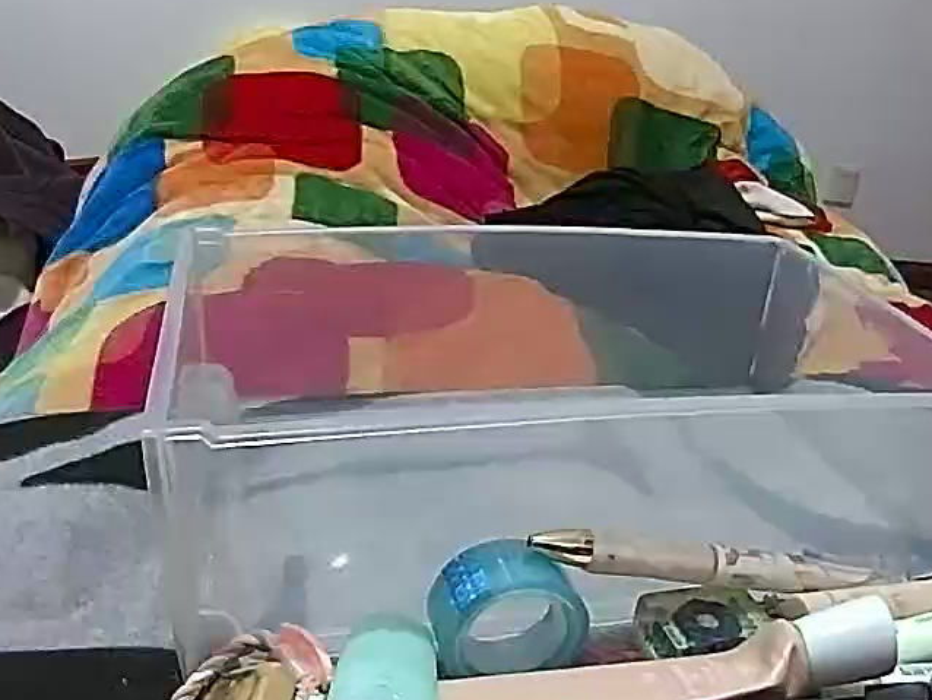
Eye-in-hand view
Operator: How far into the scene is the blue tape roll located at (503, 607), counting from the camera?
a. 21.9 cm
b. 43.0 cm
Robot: a.
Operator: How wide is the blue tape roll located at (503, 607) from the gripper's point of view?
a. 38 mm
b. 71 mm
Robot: a.
